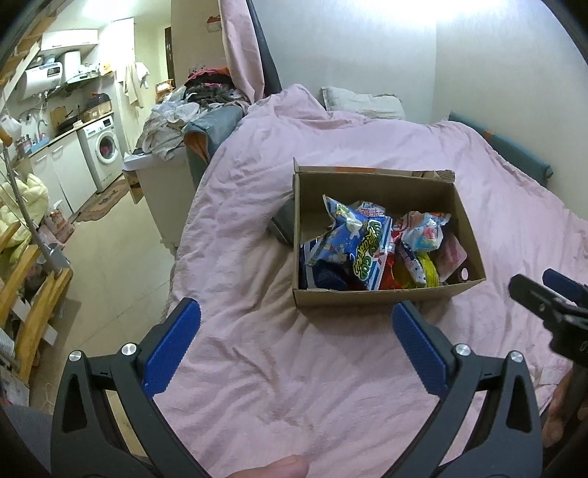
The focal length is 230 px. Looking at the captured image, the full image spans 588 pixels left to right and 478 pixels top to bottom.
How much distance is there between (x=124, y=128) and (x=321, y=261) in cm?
300.2

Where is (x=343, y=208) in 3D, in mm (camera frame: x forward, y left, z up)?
(274, -60, 34)

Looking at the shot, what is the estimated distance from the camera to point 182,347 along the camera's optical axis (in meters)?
0.082

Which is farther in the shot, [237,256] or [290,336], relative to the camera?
[237,256]

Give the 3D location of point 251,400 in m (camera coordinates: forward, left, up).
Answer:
(0.211, 0.052, -0.192)

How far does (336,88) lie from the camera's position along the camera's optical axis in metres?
1.356

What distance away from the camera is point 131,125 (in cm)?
205.3

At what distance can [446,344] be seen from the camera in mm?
67

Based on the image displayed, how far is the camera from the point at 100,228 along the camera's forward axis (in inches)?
50.58

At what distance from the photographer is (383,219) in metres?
0.285

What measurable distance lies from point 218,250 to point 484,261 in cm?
54.1

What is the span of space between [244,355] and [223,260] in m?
0.179

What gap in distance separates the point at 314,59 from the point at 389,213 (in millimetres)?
1466

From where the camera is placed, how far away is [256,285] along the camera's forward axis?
345mm

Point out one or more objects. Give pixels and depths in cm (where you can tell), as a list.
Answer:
- blue-and-white bag (349,235): 25.3 cm
- pillow (362,103): 134.3 cm
- open cardboard box (371,298): 25.8 cm
- light blue bag (423,230): 29.4 cm
- washing machine (103,151)

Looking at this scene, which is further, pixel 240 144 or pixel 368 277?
pixel 240 144

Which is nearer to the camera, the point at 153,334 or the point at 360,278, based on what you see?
the point at 153,334

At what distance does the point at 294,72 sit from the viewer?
129.4 cm
